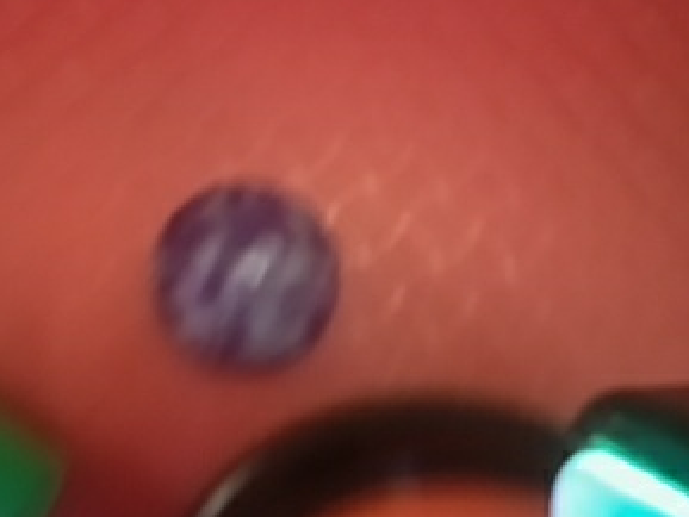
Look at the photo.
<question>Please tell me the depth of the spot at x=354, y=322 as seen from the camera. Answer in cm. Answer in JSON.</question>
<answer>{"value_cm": 12.6}</answer>
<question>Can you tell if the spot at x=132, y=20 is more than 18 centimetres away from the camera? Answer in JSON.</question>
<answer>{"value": false}</answer>
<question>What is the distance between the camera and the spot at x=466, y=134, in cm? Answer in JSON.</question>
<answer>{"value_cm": 13.1}</answer>
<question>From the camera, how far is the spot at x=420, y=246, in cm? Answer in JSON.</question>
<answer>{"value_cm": 12.8}</answer>
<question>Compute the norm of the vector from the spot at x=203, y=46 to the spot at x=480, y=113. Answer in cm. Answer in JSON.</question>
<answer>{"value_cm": 4.7}</answer>
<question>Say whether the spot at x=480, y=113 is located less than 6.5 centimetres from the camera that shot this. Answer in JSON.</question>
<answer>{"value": false}</answer>
